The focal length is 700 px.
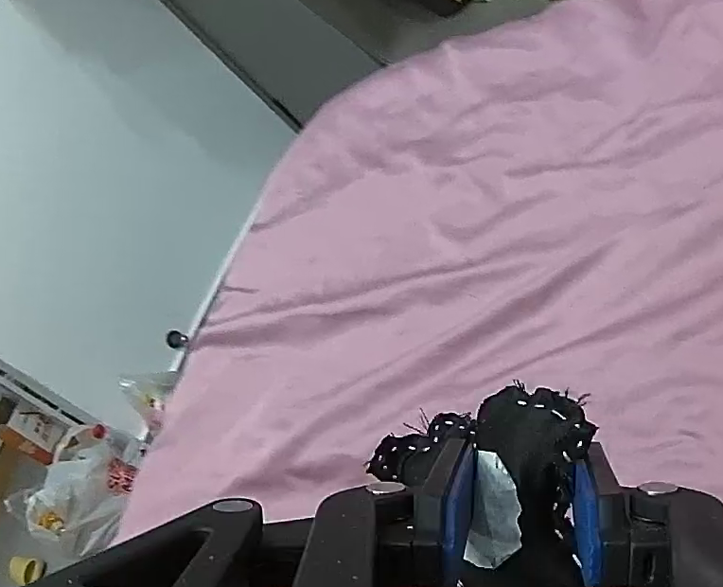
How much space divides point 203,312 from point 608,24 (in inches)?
53.72

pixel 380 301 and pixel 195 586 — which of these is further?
pixel 380 301

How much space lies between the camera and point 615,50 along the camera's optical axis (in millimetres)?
474

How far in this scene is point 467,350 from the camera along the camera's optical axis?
41.8 centimetres

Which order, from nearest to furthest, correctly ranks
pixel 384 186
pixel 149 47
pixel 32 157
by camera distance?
pixel 384 186 → pixel 32 157 → pixel 149 47

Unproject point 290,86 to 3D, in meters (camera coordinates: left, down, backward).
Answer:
(0.197, -0.524, -1.766)

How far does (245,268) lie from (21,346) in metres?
0.969

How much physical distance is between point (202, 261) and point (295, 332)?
1.212 metres

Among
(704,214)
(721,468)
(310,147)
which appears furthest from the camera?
(310,147)

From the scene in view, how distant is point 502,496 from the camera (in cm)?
12.3

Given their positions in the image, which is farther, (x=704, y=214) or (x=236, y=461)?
(x=236, y=461)

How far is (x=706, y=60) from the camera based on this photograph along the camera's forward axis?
0.399m

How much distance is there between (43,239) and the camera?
1.473 meters

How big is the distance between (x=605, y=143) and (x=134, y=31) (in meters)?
1.484

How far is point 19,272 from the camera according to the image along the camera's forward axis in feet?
4.715

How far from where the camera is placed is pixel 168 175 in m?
1.680

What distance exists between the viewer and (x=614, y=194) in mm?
401

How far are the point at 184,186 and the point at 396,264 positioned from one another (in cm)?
129.2

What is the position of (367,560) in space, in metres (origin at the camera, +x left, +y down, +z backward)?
(0.000, 0.030, -0.078)

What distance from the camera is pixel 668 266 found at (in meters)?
0.339

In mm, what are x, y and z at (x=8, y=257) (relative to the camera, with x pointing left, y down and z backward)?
(785, -74, -1420)

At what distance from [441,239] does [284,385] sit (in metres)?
0.167

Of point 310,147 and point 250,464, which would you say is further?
point 310,147
